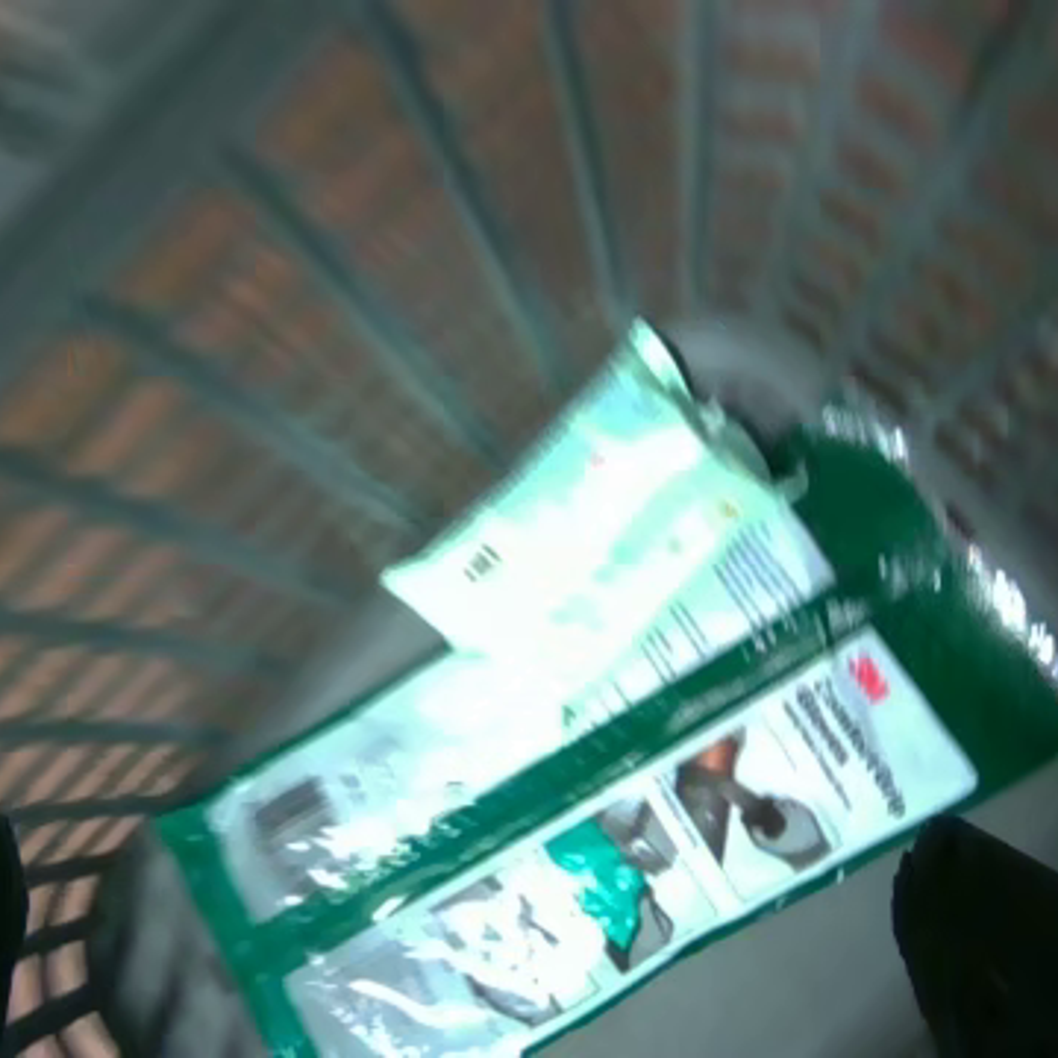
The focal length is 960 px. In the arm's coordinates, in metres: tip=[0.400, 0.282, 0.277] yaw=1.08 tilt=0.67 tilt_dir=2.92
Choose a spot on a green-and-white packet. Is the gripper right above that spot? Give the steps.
Green-and-white packet: pixel (615, 697)
Going straight down, the gripper lands at: (591, 754)
Error right in the picture ≈ 0.009 m
Error up in the picture ≈ 0.019 m
Picture right, in the arm's axes = (cos(yaw), sin(yaw)) = (cos(1.08), sin(1.08)) = (0.471, 0.882)
Picture up, in the arm's axes = (-sin(yaw), cos(yaw)) = (-0.882, 0.471)
Move = error right * picture right + error up * picture up = 0.009 * (0.471, 0.882) + 0.019 * (-0.882, 0.471) = (-0.013, 0.017) m
Goal = tip + move = (0.400, 0.282) + (-0.013, 0.017) = (0.387, 0.299) m
Length of the move = sqrt((-0.013)^2 + 0.017^2) = 0.021 m
Lined up (within 0.02 m)? 0.021 >= 0.02, so no
